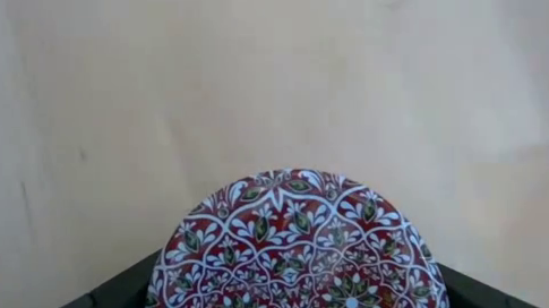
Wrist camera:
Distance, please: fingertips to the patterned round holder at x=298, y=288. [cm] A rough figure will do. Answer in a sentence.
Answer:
The gap from the gripper tips to the patterned round holder at x=298, y=288 is around 4 cm.
